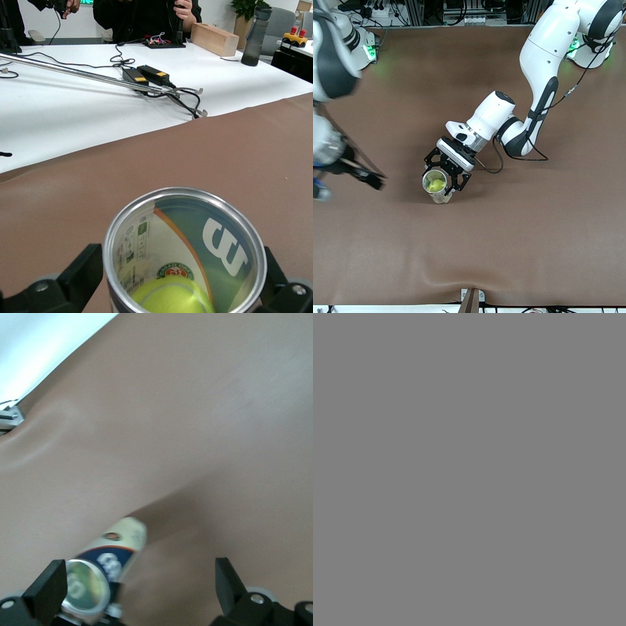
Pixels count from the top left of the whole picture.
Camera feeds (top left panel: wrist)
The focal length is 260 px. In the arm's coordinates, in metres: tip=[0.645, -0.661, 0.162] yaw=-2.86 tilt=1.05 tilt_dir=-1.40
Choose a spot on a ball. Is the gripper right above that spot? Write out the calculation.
Ball: pixel (169, 299)
Spot straight below the gripper: (175, 275)
Gap right in the image: about -0.003 m
Gap up in the image: about -0.013 m
Image right, in the arm's axes = (cos(yaw), sin(yaw)) = (cos(-2.86), sin(-2.86)) = (-0.961, -0.278)
Image up, in the arm's axes = (-sin(yaw), cos(yaw)) = (0.278, -0.961)
Move = gap right * image right + gap up * image up = -0.003 * (-0.961, -0.278) + (-0.013) * (0.278, -0.961) = (-0.001, 0.013) m
New position = tip + move = (0.645, -0.661) + (-0.001, 0.013) = (0.644, -0.648) m
Length of the move = sqrt((-0.001)^2 + 0.013^2) = 0.013 m
Lined up (within 0.02 m)? 0.013 < 0.02, so yes
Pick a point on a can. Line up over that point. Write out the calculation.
Can: pixel (233, 241)
Spot straight below the gripper: (175, 275)
Gap right in the image: about 0.029 m
Gap up in the image: about 0.001 m
Image right, in the arm's axes = (cos(yaw), sin(yaw)) = (cos(-2.86), sin(-2.86)) = (-0.961, -0.278)
Image up, in the arm's axes = (-sin(yaw), cos(yaw)) = (0.278, -0.961)
Move = gap right * image right + gap up * image up = 0.029 * (-0.961, -0.278) + 0.001 * (0.278, -0.961) = (-0.028, -0.009) m
New position = tip + move = (0.645, -0.661) + (-0.028, -0.009) = (0.617, -0.670) m
Length of the move = sqrt((-0.028)^2 + (-0.009)^2) = 0.029 m
Lined up to begin with (within 0.02 m)? 0.029 >= 0.02, so no
